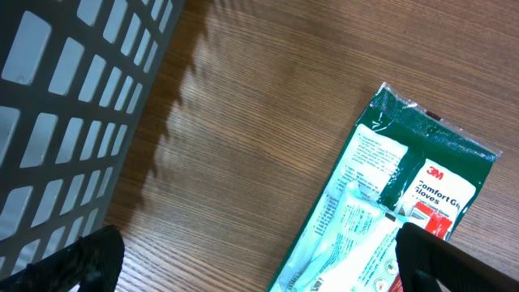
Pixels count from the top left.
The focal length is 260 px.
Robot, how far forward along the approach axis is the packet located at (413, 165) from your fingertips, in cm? 14.9 cm
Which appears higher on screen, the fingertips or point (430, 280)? the fingertips
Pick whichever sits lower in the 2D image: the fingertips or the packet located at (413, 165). the fingertips
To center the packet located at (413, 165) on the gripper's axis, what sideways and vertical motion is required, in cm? right by 14.9 cm, then down by 5.5 cm
